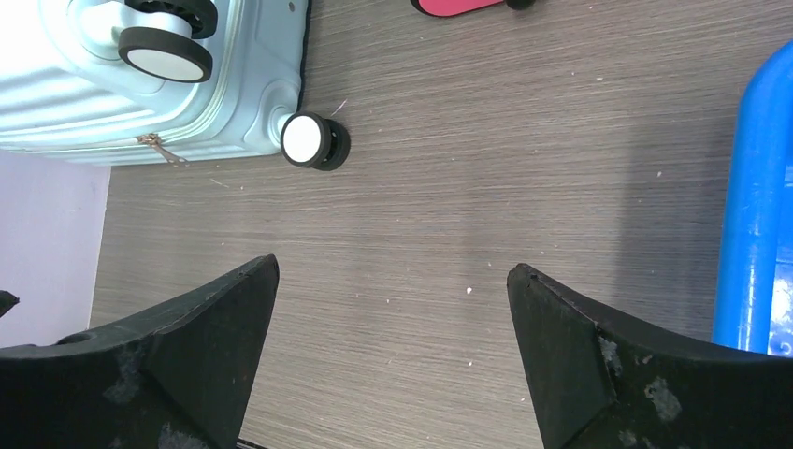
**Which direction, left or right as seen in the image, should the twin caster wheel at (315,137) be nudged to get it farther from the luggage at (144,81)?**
right

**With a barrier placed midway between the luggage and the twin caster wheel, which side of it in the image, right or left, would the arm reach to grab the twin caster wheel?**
right

